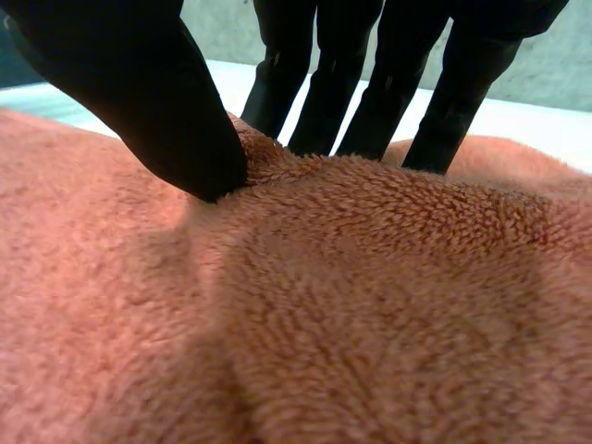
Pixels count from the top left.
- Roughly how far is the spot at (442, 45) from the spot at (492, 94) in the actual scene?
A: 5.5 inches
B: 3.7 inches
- B: 3.7 inches
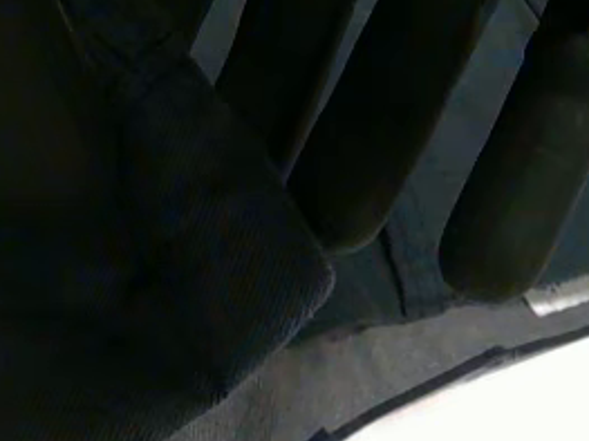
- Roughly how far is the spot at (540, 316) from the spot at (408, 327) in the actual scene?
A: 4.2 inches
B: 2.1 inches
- B: 2.1 inches
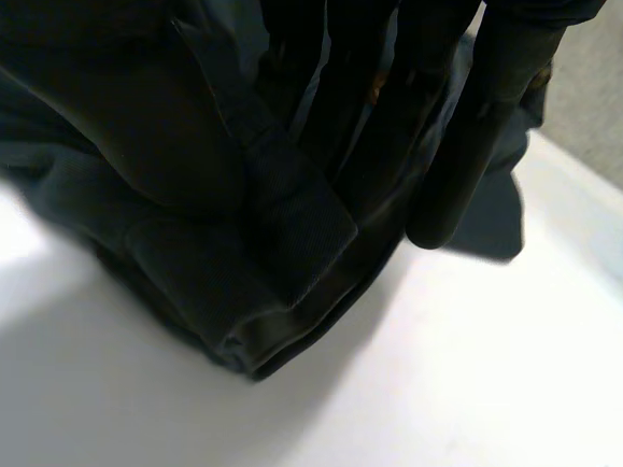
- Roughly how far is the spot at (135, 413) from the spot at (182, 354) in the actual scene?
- 0.8 inches.
